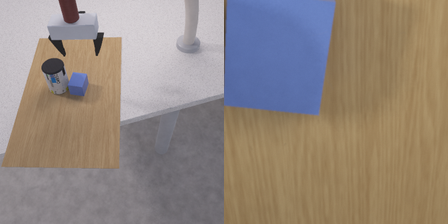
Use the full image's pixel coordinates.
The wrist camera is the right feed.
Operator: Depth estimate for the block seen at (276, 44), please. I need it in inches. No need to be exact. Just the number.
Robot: 7
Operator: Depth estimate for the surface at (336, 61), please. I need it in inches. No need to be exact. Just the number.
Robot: 10
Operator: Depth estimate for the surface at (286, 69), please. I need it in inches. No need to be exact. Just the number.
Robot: 8
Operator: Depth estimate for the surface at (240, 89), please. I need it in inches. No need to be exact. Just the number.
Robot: 8
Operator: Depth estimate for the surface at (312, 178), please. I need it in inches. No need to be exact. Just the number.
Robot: 11
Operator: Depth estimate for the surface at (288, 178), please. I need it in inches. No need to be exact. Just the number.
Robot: 11
